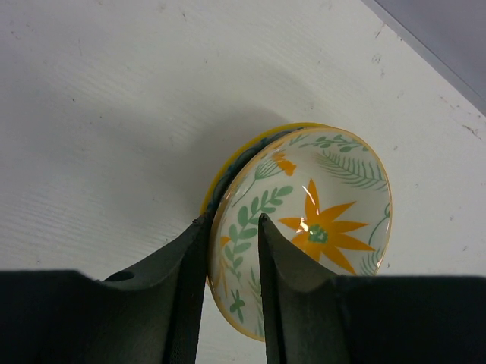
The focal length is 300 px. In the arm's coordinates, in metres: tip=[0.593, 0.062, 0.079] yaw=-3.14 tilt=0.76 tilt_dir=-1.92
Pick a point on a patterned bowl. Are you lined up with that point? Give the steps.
Patterned bowl: pixel (317, 180)
Where the gripper would land if lowered vertically: (222, 223)
Offset right in the picture ~ 0.063 m
Offset up in the picture ~ 0.022 m
Picture right, in the arm's axes = (cos(yaw), sin(yaw)) = (cos(-3.14), sin(-3.14)) = (-1.000, -0.002)
Picture up, in the arm's axes = (-sin(yaw), cos(yaw)) = (0.002, -1.000)
Move = offset right * picture right + offset up * picture up = 0.063 * (-1.000, -0.002) + 0.022 * (0.002, -1.000) = (-0.063, -0.022) m
Target = tip + move = (0.593, 0.062) + (-0.063, -0.022) = (0.530, 0.040) m
Distance to move = sqrt((-0.063)**2 + (-0.022)**2) = 0.067 m
Lined up (within 0.02 m)? 0.067 >= 0.02, so no
